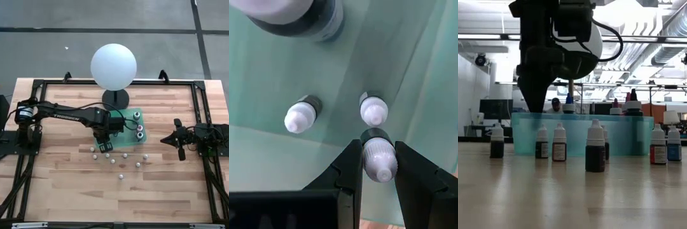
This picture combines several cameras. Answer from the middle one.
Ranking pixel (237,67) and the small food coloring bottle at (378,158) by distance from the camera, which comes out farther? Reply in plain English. Pixel (237,67) sits farther back.
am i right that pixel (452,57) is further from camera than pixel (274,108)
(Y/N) N
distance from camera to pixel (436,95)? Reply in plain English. 156 mm, roughly.
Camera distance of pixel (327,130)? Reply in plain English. Somewhere near 171 mm.
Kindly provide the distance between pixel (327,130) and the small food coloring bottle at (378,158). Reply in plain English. Around 89 mm, point to point.
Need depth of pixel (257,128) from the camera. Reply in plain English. Roughly 176 mm.
